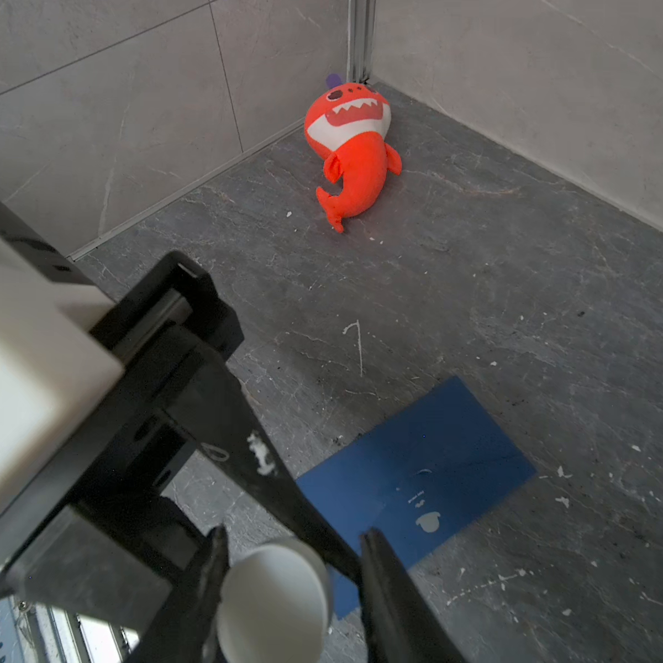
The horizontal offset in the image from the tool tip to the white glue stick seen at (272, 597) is 0.4 centimeters to the left.
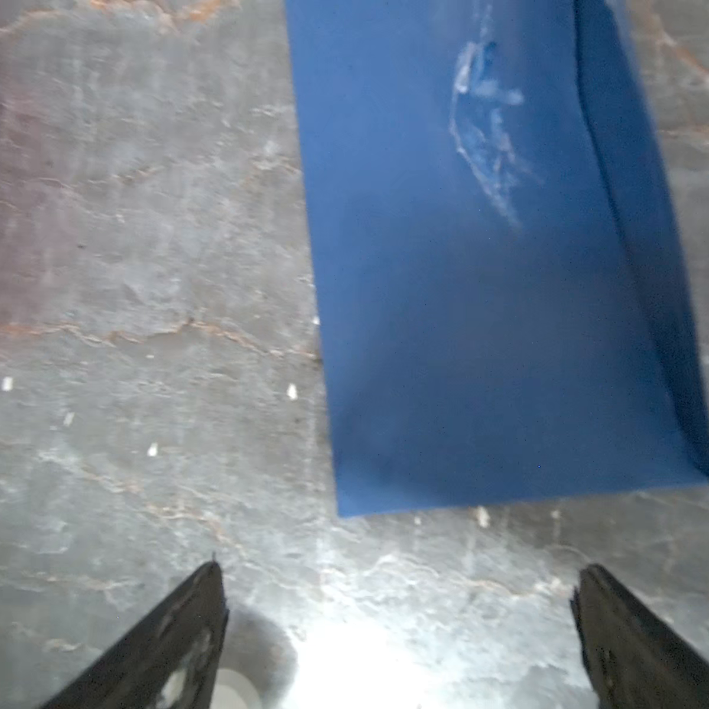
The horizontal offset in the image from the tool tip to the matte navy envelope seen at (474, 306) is 2.4 centimeters to the right.
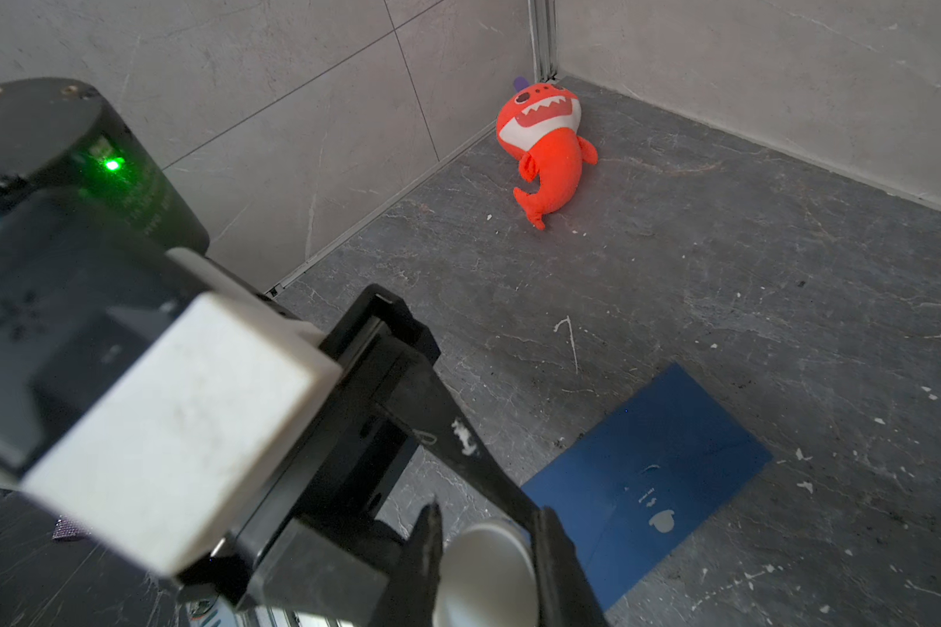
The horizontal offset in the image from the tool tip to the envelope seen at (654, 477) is 15.0 centimeters to the right.
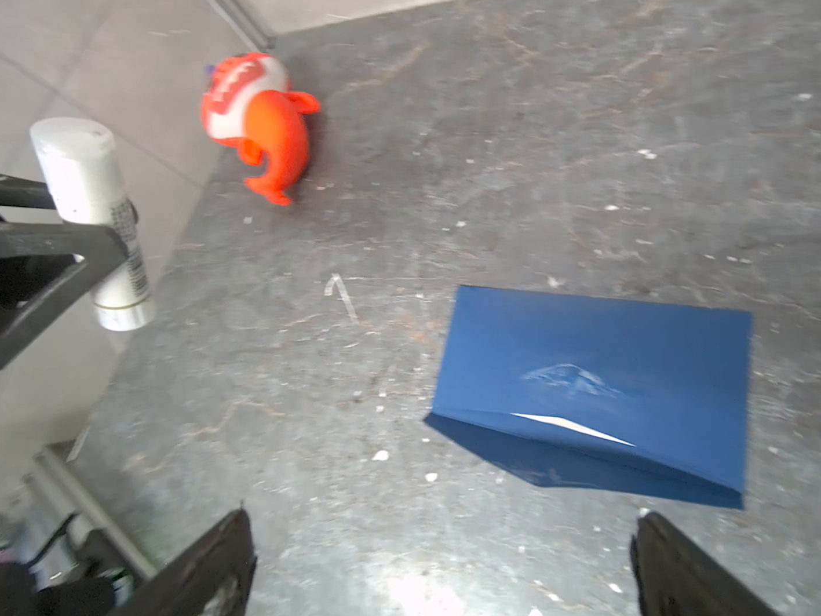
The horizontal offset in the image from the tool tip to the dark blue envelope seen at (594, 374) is 11.4 centimeters to the right.
